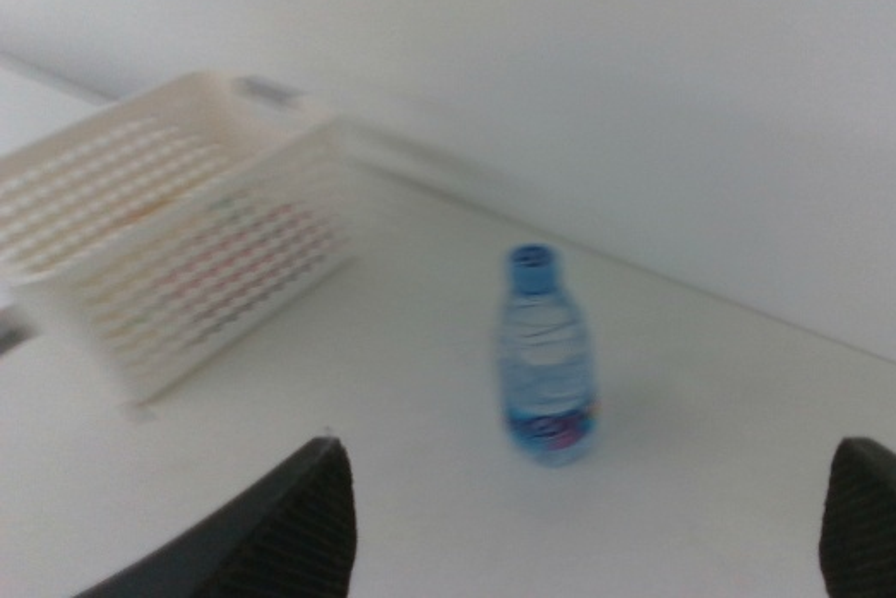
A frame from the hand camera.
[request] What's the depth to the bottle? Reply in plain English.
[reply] Close to 467 mm.
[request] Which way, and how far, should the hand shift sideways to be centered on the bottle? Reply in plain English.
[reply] 7 mm to the left.
